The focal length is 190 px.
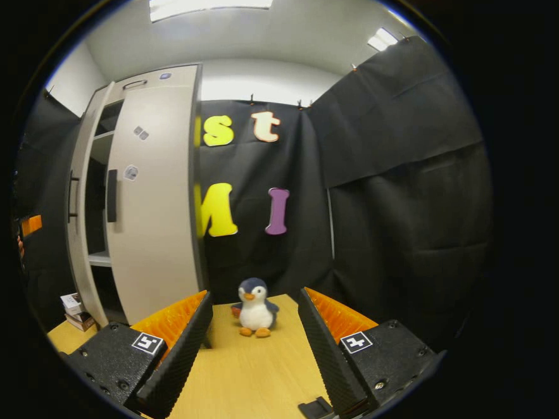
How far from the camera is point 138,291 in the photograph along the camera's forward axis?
13.35 inches

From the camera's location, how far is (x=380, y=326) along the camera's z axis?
72mm

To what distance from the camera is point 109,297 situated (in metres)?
0.449

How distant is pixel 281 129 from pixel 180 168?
987 mm

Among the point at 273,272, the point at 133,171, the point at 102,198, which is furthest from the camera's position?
the point at 273,272

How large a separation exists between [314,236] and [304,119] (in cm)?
98.0

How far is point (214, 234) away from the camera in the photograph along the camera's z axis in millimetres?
948

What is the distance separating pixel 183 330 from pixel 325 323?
0.085 m

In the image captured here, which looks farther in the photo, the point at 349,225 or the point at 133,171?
the point at 349,225

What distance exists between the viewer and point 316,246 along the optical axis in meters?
1.197

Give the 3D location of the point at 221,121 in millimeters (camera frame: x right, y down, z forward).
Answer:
(-341, -645, 1052)

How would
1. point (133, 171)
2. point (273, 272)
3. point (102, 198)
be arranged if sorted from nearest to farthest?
point (133, 171) → point (102, 198) → point (273, 272)

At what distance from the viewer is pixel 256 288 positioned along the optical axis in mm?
534

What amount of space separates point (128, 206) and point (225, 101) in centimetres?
111.6

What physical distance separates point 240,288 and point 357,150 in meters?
1.038

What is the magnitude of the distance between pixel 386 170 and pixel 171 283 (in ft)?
3.541

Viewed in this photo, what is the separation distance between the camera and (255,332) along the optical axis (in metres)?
0.459

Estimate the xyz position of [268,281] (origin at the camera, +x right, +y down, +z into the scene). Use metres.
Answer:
(-0.057, 0.478, 1.052)

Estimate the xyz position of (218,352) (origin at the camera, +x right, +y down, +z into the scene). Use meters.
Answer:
(-0.148, 0.437, 0.350)

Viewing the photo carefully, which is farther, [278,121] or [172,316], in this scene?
[278,121]

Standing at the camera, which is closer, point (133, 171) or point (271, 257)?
point (133, 171)

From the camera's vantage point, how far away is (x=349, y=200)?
44.28 inches

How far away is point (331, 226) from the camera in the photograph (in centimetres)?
125.0
